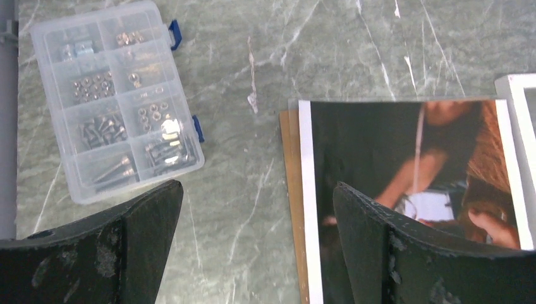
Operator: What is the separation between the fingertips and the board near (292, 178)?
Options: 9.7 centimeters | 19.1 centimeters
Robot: 19.1 centimeters
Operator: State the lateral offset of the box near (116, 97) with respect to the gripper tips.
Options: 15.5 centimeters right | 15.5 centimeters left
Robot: 15.5 centimeters left
